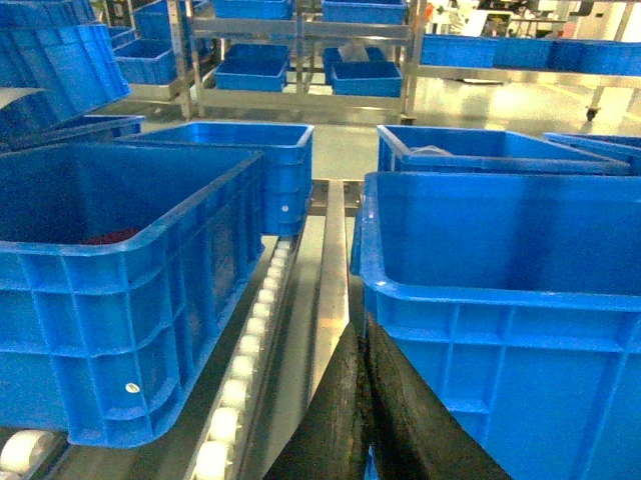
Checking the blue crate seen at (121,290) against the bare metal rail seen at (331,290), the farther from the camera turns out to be the bare metal rail.
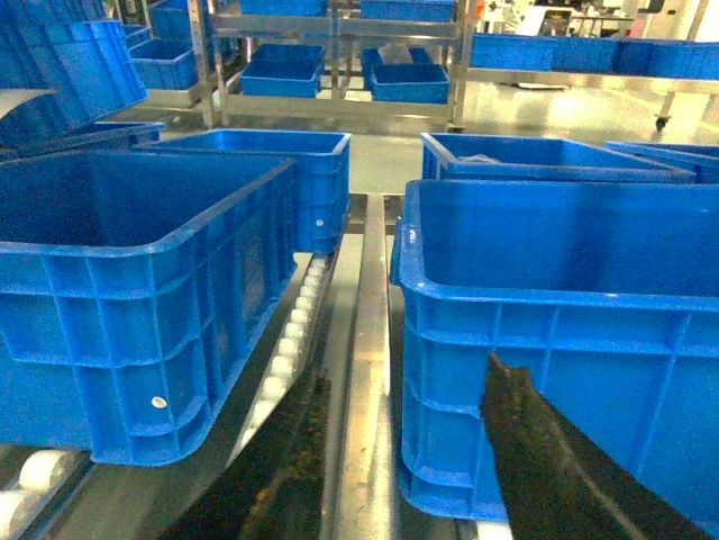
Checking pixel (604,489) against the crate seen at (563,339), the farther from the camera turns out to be the crate seen at (563,339).
